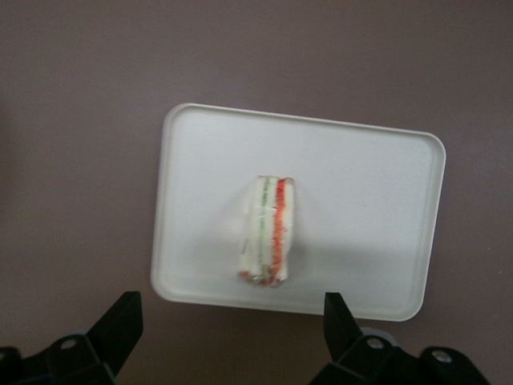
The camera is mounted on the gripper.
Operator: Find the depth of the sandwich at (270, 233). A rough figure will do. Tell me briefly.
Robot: 14 in from the camera.
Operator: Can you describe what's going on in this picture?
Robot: A shallow white tray sits at a slight tilt on a plain brownish surface. On it lies what looks like a wrapped sandwich, whitish with green and orange-red stripes. Two black gripper fingers reach in from the bottom of the view.
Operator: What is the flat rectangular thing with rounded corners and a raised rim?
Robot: A tray
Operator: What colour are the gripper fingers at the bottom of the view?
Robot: Black
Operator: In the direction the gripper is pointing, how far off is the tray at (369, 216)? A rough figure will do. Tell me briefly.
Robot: The tray at (369, 216) is 10 in ahead.
